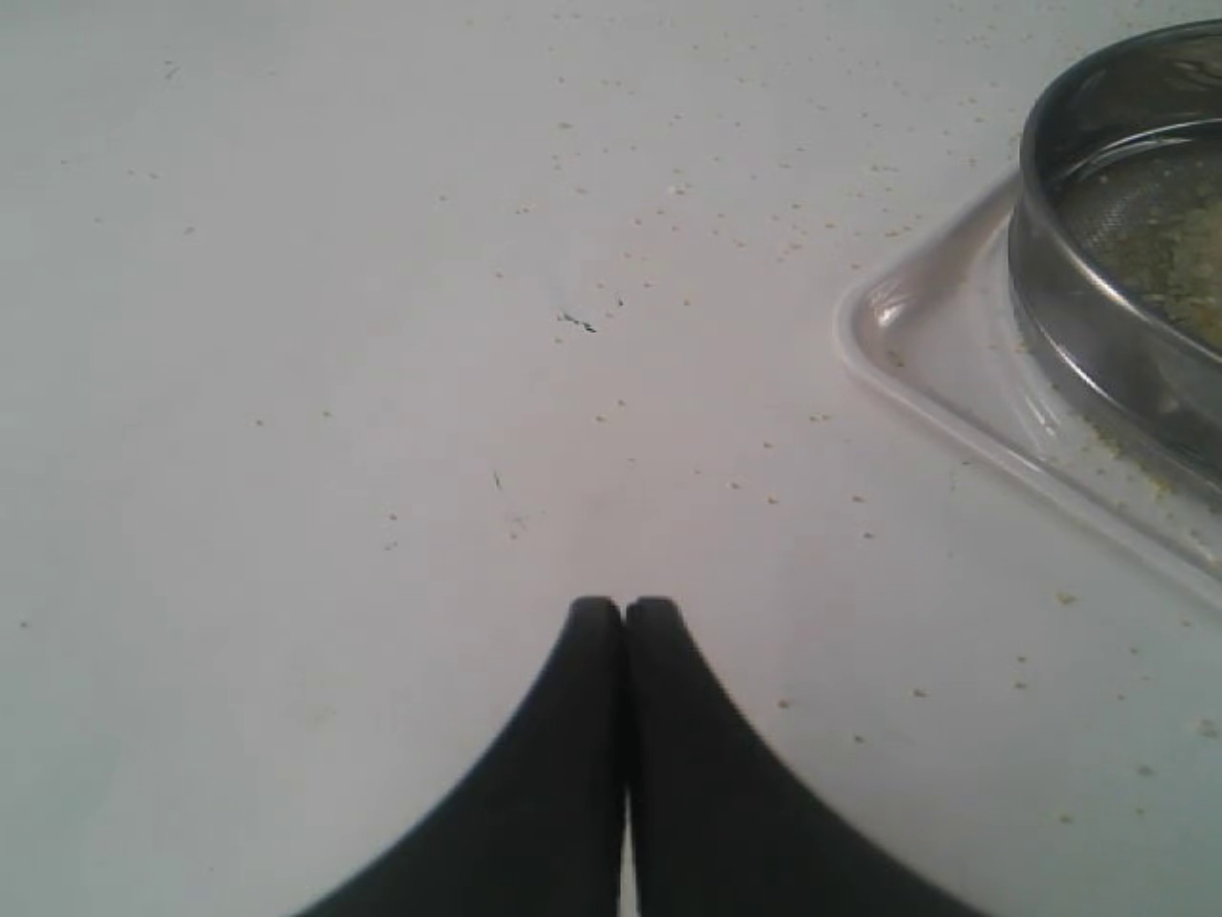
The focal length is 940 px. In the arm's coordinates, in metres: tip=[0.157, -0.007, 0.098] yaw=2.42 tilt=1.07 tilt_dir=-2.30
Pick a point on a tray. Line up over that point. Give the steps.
Tray: pixel (927, 333)
Where the gripper would land: (607, 894)
Error right in the picture ≈ 0.104 m
Error up in the picture ≈ 0.168 m
Picture right, in the arm's axes = (cos(yaw), sin(yaw)) = (cos(2.42), sin(2.42)) = (-0.751, 0.661)
Picture up, in the arm's axes = (-sin(yaw), cos(yaw)) = (-0.661, -0.751)
Move = error right * picture right + error up * picture up = 0.104 * (-0.751, 0.661) + 0.168 * (-0.661, -0.751) = (-0.189, -0.057) m
New position = tip + move = (0.157, -0.007) + (-0.189, -0.057) = (-0.032, -0.064) m
Distance to move = sqrt((-0.189)^2 + (-0.057)^2) = 0.197 m
Lined up to begin with (within 0.02 m)? 0.197 >= 0.02, so no
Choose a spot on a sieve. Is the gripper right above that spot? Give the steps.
Sieve: pixel (1117, 214)
Where the gripper would land: (607, 894)
Error right in the picture ≈ 0.177 m
Error up in the picture ≈ 0.215 m
Picture right, in the arm's axes = (cos(yaw), sin(yaw)) = (cos(2.42), sin(2.42)) = (-0.751, 0.661)
Picture up, in the arm's axes = (-sin(yaw), cos(yaw)) = (-0.661, -0.751)
Move = error right * picture right + error up * picture up = 0.177 * (-0.751, 0.661) + 0.215 * (-0.661, -0.751) = (-0.275, -0.044) m
New position = tip + move = (0.157, -0.007) + (-0.275, -0.044) = (-0.118, -0.051) m
Distance to move = sqrt((-0.275)^2 + (-0.044)^2) = 0.278 m
Lined up (within 0.02 m)? 0.278 >= 0.02, so no
